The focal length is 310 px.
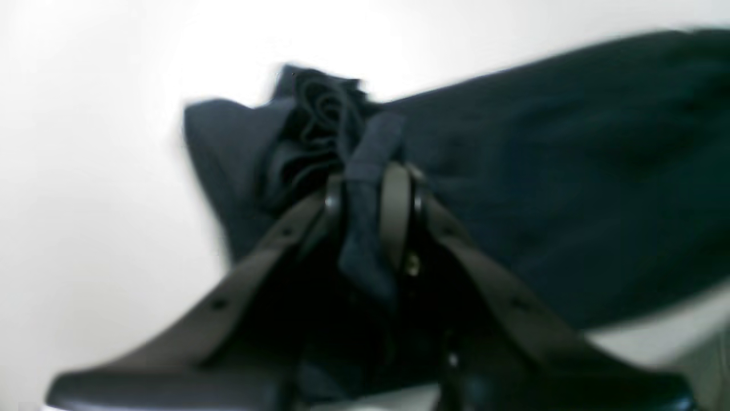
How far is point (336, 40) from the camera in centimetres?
21.4

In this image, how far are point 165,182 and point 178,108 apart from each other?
5.1cm

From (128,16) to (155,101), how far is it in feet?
0.222

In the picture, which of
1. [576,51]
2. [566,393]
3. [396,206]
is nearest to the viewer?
[566,393]

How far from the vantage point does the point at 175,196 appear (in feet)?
0.677

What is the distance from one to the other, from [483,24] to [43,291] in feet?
1.161

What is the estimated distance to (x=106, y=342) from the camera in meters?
0.208

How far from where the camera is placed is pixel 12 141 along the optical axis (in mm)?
213

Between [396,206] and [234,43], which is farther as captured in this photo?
[234,43]

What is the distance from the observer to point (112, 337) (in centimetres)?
20.8

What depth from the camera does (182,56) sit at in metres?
0.214

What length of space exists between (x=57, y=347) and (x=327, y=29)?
0.941 feet

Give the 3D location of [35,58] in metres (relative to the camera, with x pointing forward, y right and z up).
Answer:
(0.213, -0.238, 0.106)

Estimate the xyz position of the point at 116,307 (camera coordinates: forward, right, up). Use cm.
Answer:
(20.7, -17.2, -6.7)

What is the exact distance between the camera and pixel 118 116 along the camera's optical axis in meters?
0.213

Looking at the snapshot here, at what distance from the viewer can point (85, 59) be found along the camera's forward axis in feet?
0.707

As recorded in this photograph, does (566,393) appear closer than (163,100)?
Yes

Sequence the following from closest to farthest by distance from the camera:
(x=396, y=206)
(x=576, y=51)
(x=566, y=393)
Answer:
1. (x=566, y=393)
2. (x=396, y=206)
3. (x=576, y=51)

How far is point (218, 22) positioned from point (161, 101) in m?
0.068

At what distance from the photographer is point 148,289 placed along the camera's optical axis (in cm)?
20.6

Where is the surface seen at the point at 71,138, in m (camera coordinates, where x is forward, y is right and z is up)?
(0.213, -0.210, 0.049)

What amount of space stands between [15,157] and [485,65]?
1.092 feet

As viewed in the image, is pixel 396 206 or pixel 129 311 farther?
pixel 129 311
